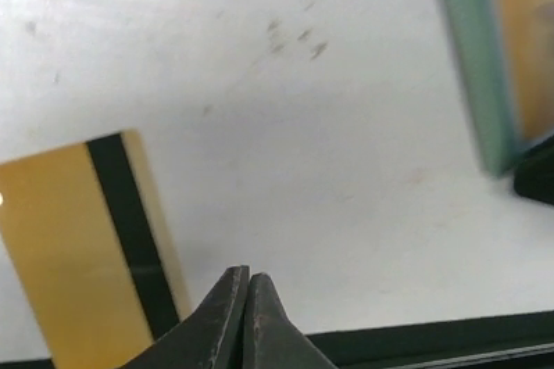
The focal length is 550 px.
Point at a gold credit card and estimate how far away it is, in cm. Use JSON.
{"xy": [77, 211], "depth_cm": 18.6}
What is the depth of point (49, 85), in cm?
17.3
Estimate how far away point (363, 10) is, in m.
0.197
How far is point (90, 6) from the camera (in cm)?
17.0
